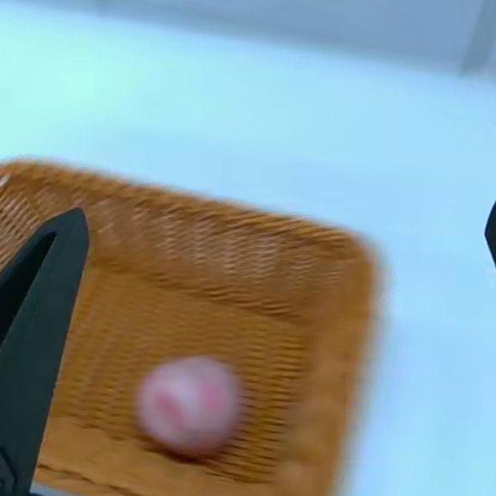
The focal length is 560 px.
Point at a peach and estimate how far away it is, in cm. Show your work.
Location: (189, 403)
Opposite edges: (137, 412), (241, 401)
Size in pixels = sqrt((241 - 137)^2 + (412 - 401)^2) = 105 px
True size ≈ 6.5 cm
Distance from the camera = focal length * true size / size in pixels = 560 * 6.5 / 105 = 34.7 cm
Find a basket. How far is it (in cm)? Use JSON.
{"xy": [129, 338], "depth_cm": 40.5}
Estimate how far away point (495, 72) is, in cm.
50.2
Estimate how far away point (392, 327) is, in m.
0.399
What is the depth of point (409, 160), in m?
0.480
